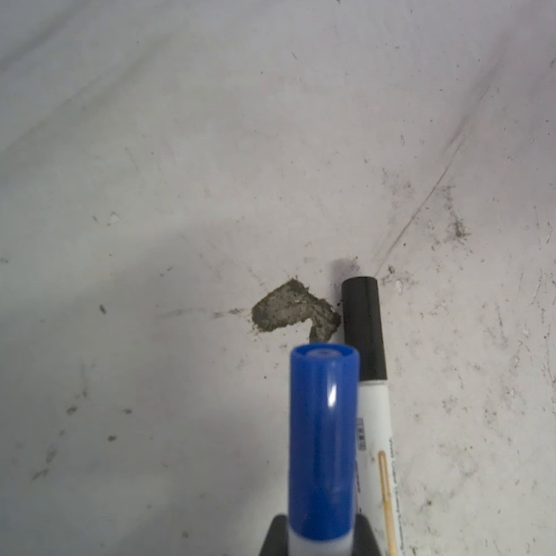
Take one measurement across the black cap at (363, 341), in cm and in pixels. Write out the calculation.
Physical size ≈ 3.3 cm
Opposite edges: (357, 276), (368, 380)
Size in the image = √((368 - 357)² + (380 - 276)²) = 105 px
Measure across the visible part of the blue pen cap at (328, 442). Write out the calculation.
Physical size ≈ 1.2 cm
Opposite edges: (290, 441), (355, 443)
Size in the image = √((355 - 290)² + (443 - 441)²) = 65 px
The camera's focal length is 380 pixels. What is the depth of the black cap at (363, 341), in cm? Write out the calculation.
Distance from the camera = focal length · physical size / size in the image = 380 · 3.3 / 105 = 11.9 cm
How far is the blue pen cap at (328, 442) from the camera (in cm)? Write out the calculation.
Distance from the camera = focal length · physical size / size in the image = 380 · 1.2 / 65 = 7.0 cm
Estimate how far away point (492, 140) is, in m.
0.19
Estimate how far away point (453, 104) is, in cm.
18.5
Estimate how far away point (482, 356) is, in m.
0.16
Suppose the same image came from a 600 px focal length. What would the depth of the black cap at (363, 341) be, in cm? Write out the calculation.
Distance from the camera = focal length · physical size / size in the image = 600 · 3.3 / 105 = 18.9 cm
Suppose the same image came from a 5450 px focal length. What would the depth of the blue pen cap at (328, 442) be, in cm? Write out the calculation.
Distance from the camera = focal length · physical size / size in the image = 5450 · 1.2 / 65 = 100.6 cm
